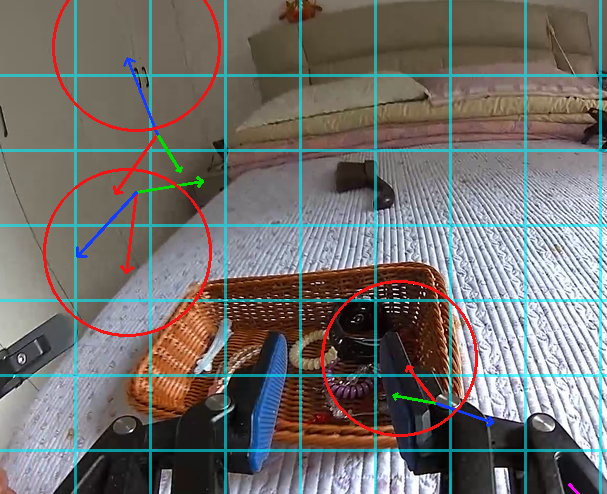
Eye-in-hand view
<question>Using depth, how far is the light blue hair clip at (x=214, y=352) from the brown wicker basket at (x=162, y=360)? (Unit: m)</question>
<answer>~0.062 m.</answer>
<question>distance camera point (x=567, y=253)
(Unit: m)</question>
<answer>~0.344 m.</answer>
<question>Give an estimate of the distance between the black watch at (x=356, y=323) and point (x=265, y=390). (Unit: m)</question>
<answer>~0.220 m.</answer>
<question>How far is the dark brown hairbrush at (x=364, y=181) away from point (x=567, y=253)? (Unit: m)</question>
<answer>~0.477 m.</answer>
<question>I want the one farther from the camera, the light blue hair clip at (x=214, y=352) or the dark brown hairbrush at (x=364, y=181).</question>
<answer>The dark brown hairbrush.</answer>
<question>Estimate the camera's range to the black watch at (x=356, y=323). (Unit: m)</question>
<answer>~0.297 m.</answer>
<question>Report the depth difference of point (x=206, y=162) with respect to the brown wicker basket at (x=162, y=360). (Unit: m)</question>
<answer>~1.687 m.</answer>
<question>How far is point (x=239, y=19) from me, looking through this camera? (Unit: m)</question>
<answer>~1.544 m.</answer>
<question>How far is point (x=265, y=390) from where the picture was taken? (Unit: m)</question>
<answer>~0.088 m.</answer>
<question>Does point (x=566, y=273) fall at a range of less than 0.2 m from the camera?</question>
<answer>No.</answer>
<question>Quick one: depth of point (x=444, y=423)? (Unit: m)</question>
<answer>~0.067 m.</answer>
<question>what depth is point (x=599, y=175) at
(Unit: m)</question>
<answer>~0.528 m.</answer>
